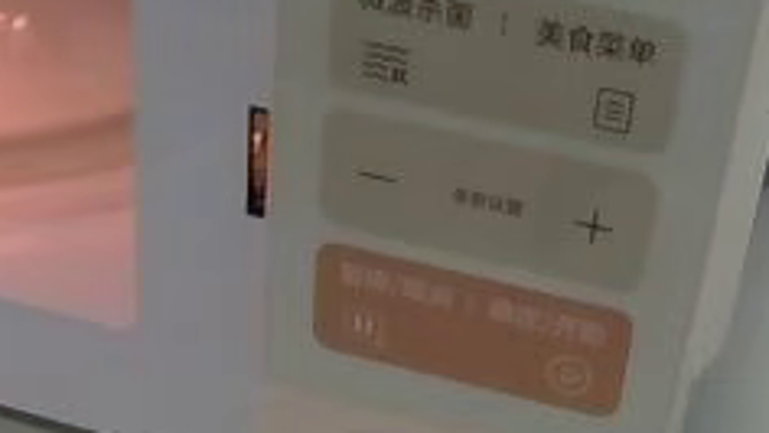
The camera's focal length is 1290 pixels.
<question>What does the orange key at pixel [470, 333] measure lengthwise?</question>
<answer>0.060 metres, roughly.</answer>
